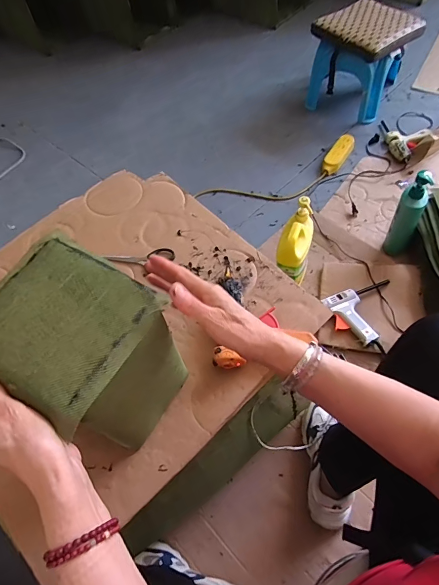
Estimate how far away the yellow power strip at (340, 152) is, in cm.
129.8
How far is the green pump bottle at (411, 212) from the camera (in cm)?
101.7
